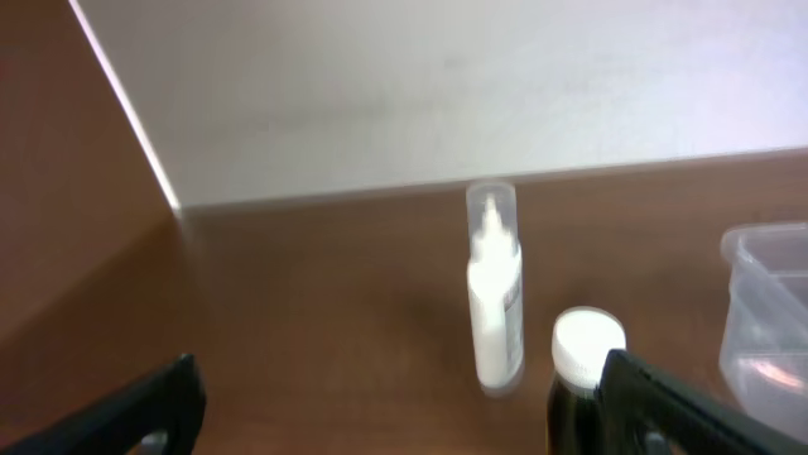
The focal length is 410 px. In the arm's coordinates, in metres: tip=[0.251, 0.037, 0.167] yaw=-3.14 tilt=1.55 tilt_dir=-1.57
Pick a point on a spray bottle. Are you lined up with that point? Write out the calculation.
Spray bottle: pixel (496, 297)
Spot straight below the gripper: below the image
Gap right in the image ≈ 0.043 m
Gap up in the image ≈ 0.133 m
Image right, in the arm's axes = (cos(yaw), sin(yaw)) = (cos(-3.14), sin(-3.14)) = (-1.000, -0.002)
Image up, in the arm's axes = (-sin(yaw), cos(yaw)) = (0.002, -1.000)
Move = gap right · image right + gap up · image up = 0.043 · (-1.000, -0.002) + 0.133 · (0.002, -1.000) = (-0.043, -0.133) m
Target = tip + move = (0.251, 0.037) + (-0.043, -0.133) = (0.208, -0.096) m
Distance to move = √((-0.043)² + (-0.133)²) = 0.140 m
Lined up (within 0.02 m)? 0.140 ≥ 0.02, so no
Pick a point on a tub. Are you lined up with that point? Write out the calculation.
Tub: pixel (770, 315)
Spot straight below the gripper: below the image
Gap right in the image ≈ 0.179 m
Gap up in the image ≈ 0.098 m
Image right, in the arm's axes = (cos(yaw), sin(yaw)) = (cos(-3.14), sin(-3.14)) = (-1.000, -0.002)
Image up, in the arm's axes = (-sin(yaw), cos(yaw)) = (0.002, -1.000)
Move = gap right · image right + gap up · image up = 0.179 · (-1.000, -0.002) + 0.098 · (0.002, -1.000) = (-0.179, -0.098) m
Target = tip + move = (0.251, 0.037) + (-0.179, -0.098) = (0.072, -0.061) m
Distance to move = √((-0.179)² + (-0.098)²) = 0.204 m
Lined up (within 0.02 m)? 0.204 ≥ 0.02, so no
